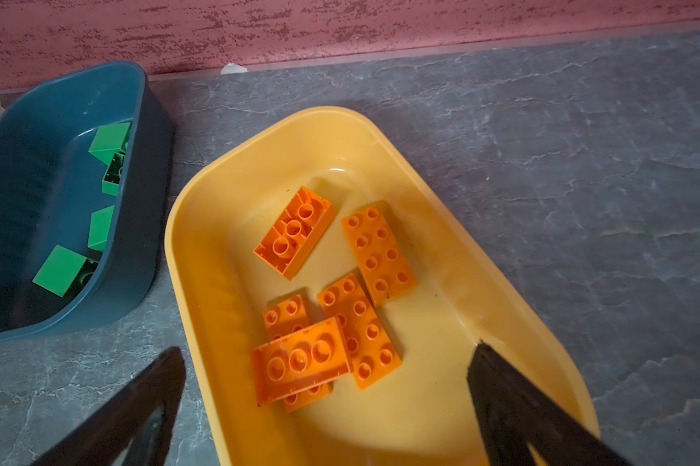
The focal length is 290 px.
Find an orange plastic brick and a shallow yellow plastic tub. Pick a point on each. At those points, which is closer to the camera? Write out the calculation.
Orange plastic brick: pixel (285, 246), depth ≈ 23.2 cm
Shallow yellow plastic tub: pixel (404, 421), depth ≈ 18.3 cm
Comparison: 18.3 < 23.2
Answer: shallow yellow plastic tub
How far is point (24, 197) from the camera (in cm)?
29.6
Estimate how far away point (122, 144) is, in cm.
29.3
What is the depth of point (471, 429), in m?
0.175
